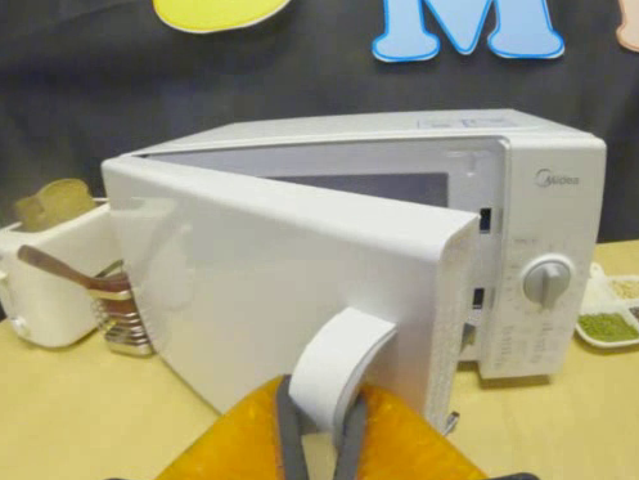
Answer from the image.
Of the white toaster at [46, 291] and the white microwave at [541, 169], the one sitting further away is the white toaster.
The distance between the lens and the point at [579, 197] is 272mm.
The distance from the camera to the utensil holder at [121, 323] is 470mm.
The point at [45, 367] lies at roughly 441mm from the camera.
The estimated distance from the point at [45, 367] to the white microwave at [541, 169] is 615mm.
